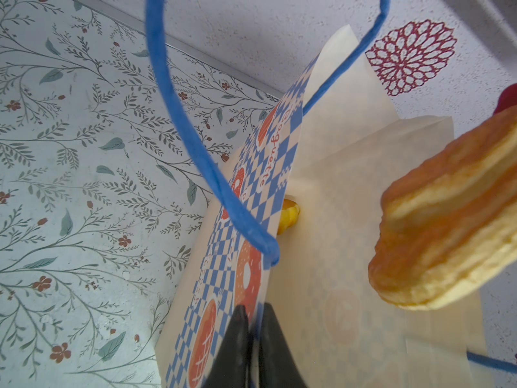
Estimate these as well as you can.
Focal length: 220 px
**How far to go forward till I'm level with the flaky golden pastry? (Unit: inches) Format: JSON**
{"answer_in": 1.1}

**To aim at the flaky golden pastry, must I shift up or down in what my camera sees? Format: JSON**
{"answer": "up"}

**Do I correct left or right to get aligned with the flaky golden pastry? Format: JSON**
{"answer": "right"}

